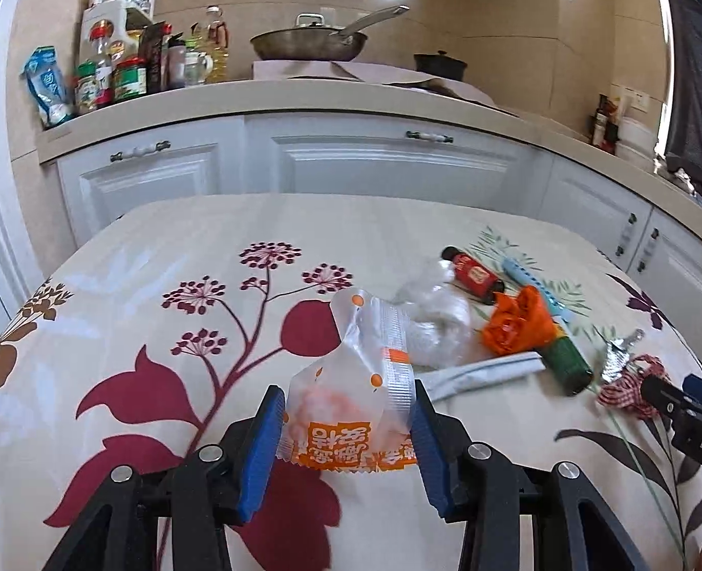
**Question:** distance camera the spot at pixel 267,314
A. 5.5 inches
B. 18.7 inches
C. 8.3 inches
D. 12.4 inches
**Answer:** C.

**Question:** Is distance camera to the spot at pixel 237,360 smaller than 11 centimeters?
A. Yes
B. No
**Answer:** B.

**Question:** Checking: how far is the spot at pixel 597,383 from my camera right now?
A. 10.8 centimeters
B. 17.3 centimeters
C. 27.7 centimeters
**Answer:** B.

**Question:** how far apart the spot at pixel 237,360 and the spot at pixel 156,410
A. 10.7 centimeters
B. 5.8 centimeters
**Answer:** B.

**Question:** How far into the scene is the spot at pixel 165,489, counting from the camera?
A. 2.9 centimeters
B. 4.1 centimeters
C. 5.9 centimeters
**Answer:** C.

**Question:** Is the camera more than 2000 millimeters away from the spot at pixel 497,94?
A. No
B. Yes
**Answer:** A.

